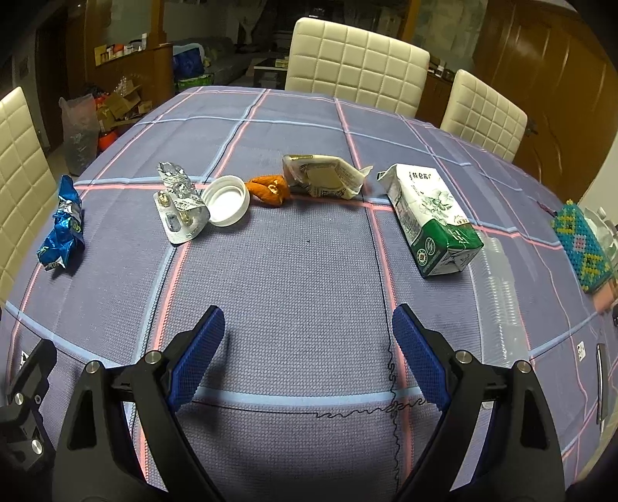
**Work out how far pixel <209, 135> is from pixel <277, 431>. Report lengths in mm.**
That's roughly 314 mm.

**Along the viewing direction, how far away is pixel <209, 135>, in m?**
Close to 0.265 m.

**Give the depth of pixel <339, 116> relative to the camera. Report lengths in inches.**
It's 14.6 in away.

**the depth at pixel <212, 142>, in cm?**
Maybe 25.3 cm.

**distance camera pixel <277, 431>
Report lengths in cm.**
I'd say 9.5 cm.

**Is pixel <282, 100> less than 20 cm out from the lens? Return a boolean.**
False

